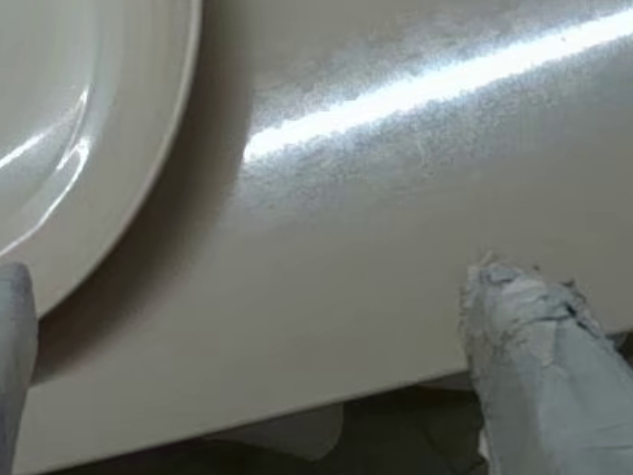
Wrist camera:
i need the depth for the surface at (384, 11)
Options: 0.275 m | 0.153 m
0.275 m
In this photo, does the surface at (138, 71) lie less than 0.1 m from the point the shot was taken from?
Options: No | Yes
No
